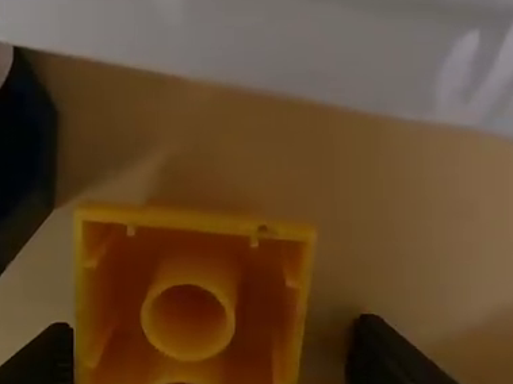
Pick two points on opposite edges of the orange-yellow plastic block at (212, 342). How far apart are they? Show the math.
True size ≈ 3.3 cm
Endpoints: (77, 342), (301, 342)
Size in the image = 301 - 77 = 224 px
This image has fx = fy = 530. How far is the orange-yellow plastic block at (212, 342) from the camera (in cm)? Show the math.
Distance = focal length · true size / size in the image = 530 · 3.3 / 224 = 7.8 cm
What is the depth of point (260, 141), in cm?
8.8
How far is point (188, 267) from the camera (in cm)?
7.6
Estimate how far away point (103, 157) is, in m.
0.09
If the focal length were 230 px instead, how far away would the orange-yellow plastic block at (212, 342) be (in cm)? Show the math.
Distance = focal length · true size / size in the image = 230 · 3.3 / 224 = 3.4 cm
